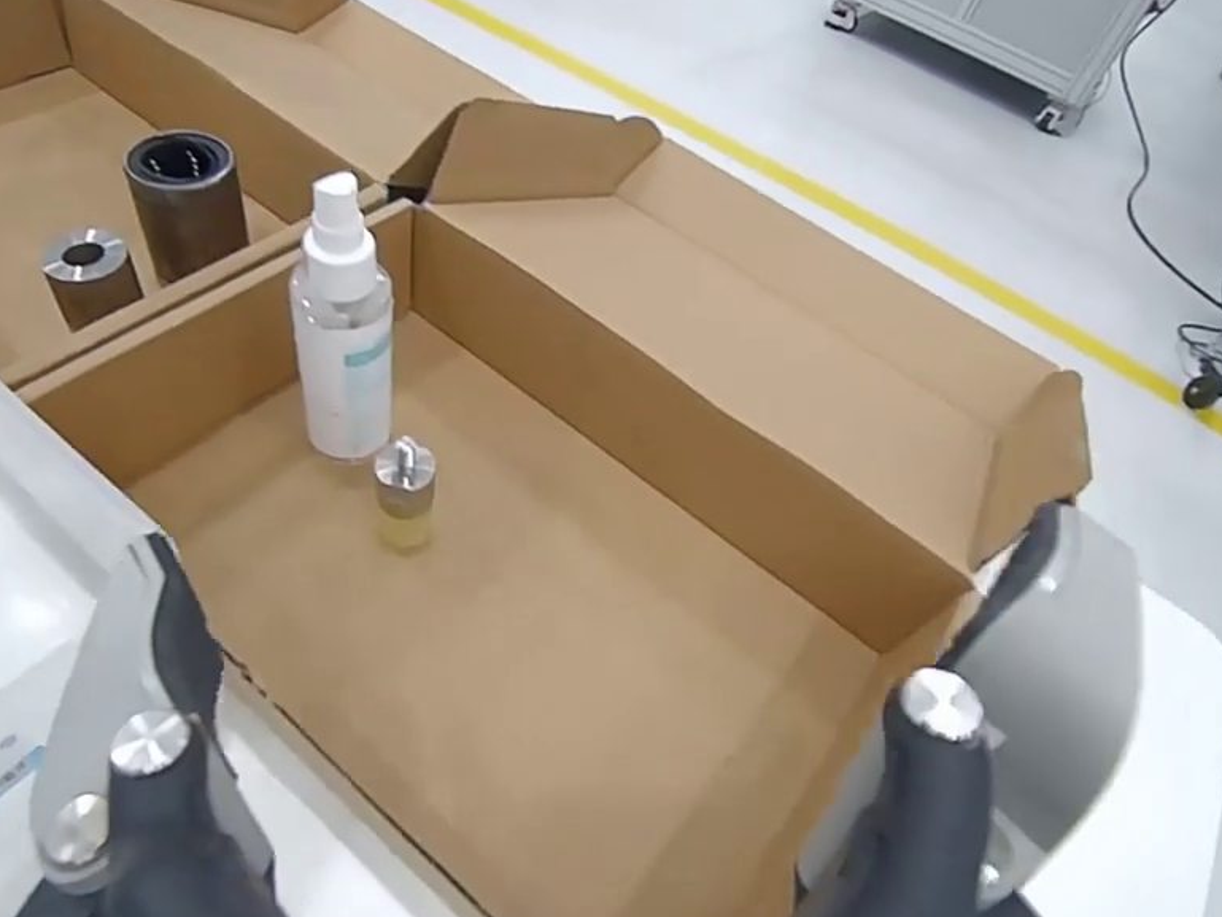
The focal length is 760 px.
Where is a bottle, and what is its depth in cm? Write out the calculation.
Pixel: (344, 339)
Edge pixels: (292, 321), (391, 313)
Span in pixels = sqrt((391 - 292)**2 + (321 - 313)**2) = 99 px
Physical span ~ 3.9 cm
Distance from the camera = focal length * physical span / span in pixels = 760 * 3.9 / 99 = 29.9 cm
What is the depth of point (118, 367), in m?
0.306
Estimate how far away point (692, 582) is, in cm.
36.6
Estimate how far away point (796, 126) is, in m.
2.153
